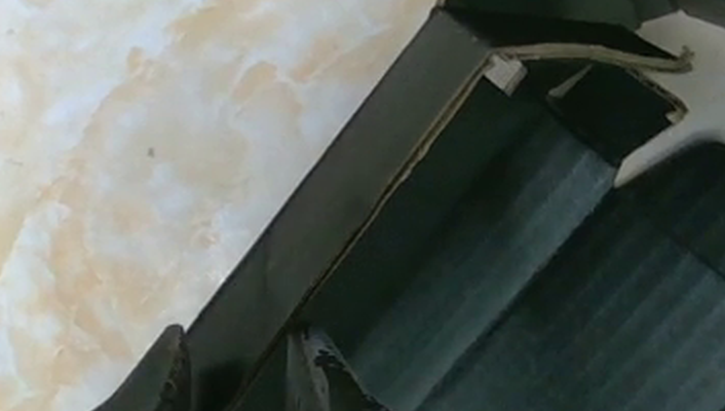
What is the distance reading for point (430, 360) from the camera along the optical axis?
8.17 inches

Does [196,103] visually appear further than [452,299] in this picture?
Yes

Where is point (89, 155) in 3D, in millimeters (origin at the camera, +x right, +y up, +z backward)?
(-79, 14, -248)

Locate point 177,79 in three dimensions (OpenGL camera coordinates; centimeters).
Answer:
(-5.1, 3.5, -24.0)

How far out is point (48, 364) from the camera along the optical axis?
25.7cm

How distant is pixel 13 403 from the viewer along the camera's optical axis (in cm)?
26.1

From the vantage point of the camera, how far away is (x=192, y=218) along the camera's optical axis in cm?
24.2

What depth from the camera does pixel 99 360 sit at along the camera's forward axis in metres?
0.253

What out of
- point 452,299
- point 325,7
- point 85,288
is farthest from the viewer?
point 85,288

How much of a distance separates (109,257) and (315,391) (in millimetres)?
151

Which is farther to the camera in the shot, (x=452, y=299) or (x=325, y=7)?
(x=325, y=7)

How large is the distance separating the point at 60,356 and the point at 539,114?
15.3cm

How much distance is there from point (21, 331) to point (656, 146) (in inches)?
7.21

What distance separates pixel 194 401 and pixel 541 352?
0.299 feet

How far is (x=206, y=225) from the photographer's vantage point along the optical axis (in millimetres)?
241

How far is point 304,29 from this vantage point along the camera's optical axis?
0.756 feet

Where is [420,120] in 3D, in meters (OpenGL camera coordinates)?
(0.008, 0.013, -0.139)

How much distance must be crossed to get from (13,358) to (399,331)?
12.8 centimetres

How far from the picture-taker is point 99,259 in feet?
0.820

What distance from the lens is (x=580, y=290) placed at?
202mm

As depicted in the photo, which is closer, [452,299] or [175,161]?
[452,299]

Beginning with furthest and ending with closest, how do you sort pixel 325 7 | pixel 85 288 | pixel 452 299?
pixel 85 288 > pixel 325 7 > pixel 452 299
